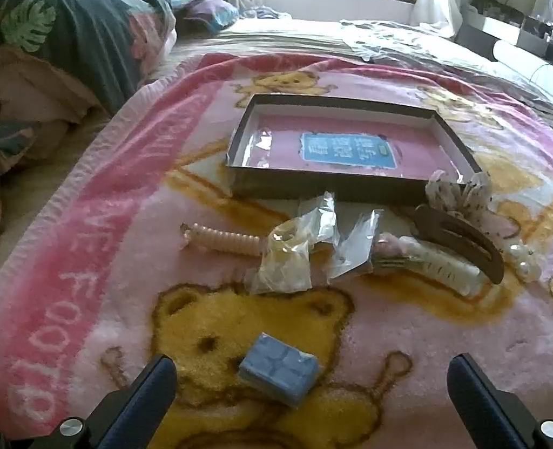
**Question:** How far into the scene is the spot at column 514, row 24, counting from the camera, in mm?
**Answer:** That's 1837 mm.

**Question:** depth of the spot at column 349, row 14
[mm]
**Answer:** 2416 mm from the camera.

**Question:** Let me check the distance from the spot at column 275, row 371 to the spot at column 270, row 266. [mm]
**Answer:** It comes to 95 mm.

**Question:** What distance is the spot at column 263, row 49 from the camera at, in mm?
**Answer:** The depth is 951 mm.

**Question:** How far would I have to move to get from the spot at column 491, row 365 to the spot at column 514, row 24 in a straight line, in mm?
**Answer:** approx 2999 mm

